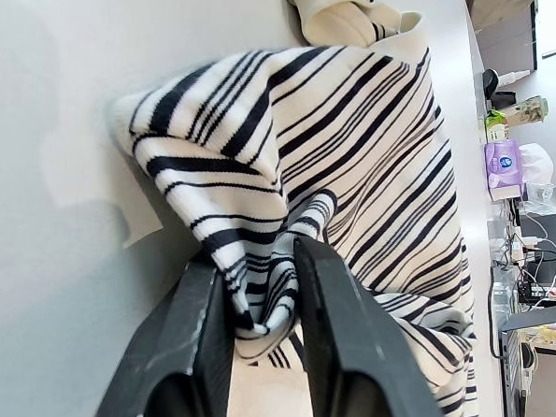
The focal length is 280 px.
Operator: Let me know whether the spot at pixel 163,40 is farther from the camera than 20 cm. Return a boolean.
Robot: false
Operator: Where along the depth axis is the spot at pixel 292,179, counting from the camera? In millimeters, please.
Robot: Somewhere near 112 mm.
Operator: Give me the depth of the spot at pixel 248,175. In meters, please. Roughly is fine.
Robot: Its depth is about 0.08 m.
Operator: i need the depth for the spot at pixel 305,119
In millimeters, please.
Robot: I'd estimate 108 mm.
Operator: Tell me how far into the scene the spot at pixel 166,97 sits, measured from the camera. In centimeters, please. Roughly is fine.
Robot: Looks like 7 cm.
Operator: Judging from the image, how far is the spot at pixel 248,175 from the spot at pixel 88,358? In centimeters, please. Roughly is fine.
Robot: Somewhere around 6 cm.
